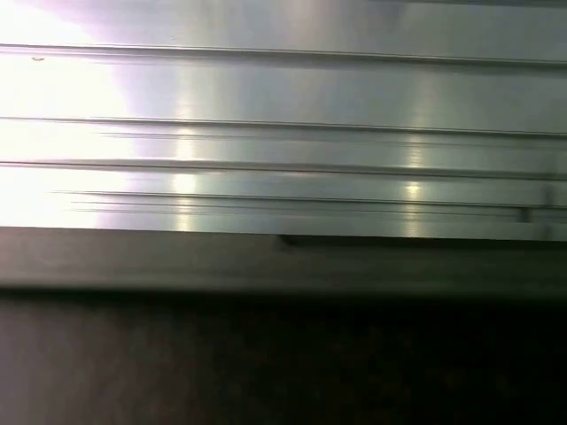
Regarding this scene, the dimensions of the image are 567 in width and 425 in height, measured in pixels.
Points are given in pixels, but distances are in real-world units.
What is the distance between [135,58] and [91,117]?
0.043 m

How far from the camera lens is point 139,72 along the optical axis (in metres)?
0.200

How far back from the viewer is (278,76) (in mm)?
200

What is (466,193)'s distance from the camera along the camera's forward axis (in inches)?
8.35

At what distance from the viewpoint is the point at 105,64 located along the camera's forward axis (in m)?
0.198

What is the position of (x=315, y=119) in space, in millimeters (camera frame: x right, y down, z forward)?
(19, -57, 204)

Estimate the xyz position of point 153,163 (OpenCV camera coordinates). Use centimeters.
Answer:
(-7.8, -3.3, 21.1)

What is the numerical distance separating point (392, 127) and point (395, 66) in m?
0.033

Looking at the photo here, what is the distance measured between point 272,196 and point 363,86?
0.083 m

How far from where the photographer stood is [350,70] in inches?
7.78

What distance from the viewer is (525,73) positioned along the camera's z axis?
198 millimetres

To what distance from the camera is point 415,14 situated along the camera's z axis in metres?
0.193

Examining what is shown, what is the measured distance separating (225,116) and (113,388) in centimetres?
15.1

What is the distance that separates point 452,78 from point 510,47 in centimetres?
3.5

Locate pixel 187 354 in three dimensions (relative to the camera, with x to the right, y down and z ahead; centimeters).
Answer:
(-4.3, 6.1, 15.5)

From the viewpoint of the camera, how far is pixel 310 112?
203 mm

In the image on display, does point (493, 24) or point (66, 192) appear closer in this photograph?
point (493, 24)

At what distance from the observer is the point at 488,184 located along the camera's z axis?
21.2 cm

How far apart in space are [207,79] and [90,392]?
17.0 centimetres
